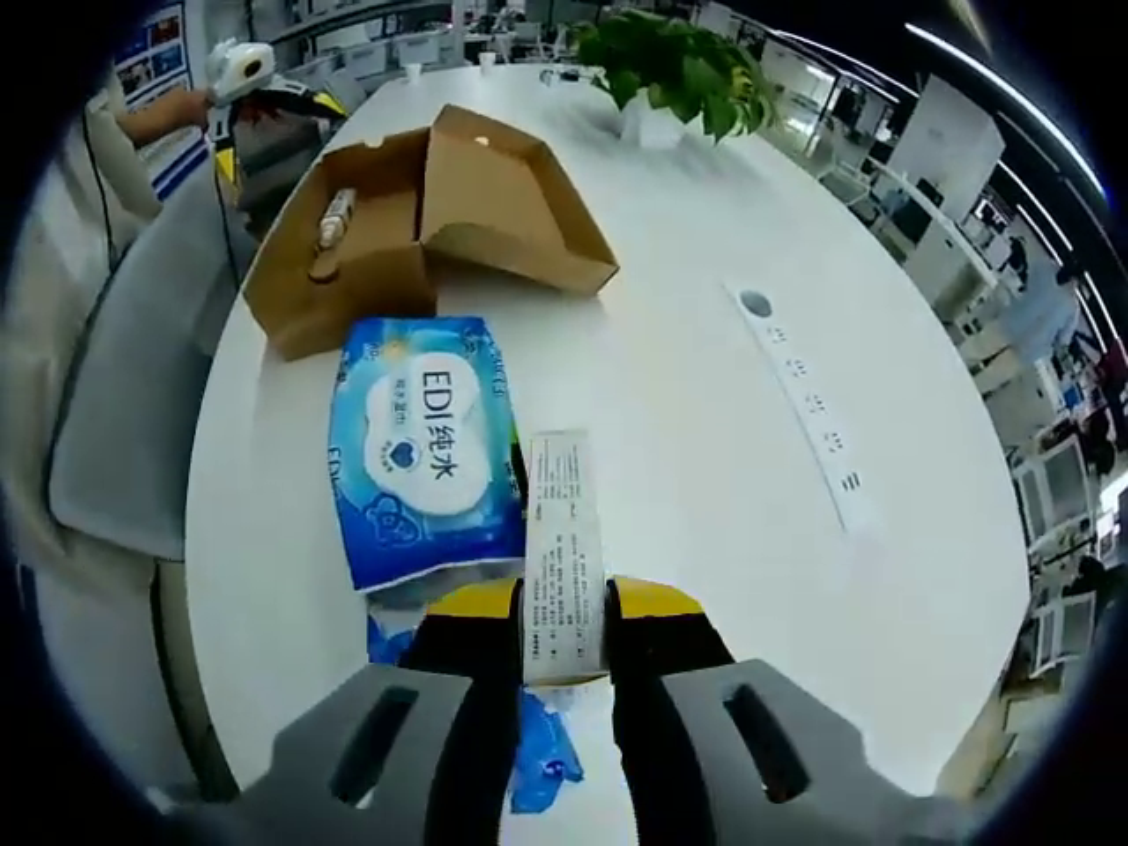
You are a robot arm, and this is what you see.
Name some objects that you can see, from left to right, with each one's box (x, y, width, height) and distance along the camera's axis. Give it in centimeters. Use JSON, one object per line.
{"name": "brown cardboard box", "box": [245, 106, 372, 254], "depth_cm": 30.6}
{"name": "white small tube", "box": [319, 189, 37, 61], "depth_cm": 33.4}
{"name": "blue wet wipes pack", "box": [328, 317, 197, 275], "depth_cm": 20.9}
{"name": "blue plastic wrapper", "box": [367, 617, 47, 47], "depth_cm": 15.1}
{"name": "white power strip", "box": [726, 284, 150, 250], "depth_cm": 28.3}

